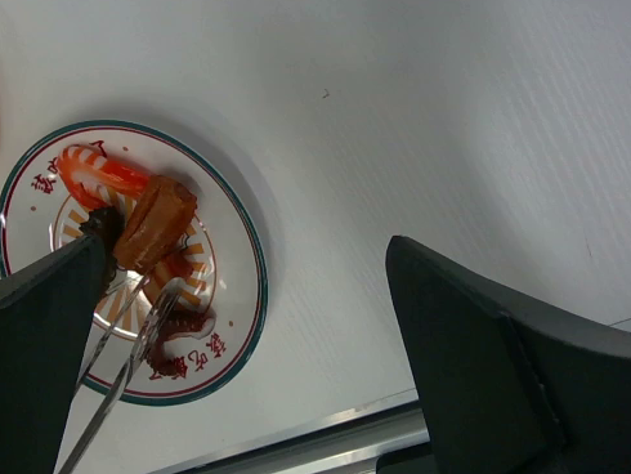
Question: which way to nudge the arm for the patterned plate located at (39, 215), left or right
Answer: Left, no doubt.

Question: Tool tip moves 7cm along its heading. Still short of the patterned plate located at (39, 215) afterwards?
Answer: yes

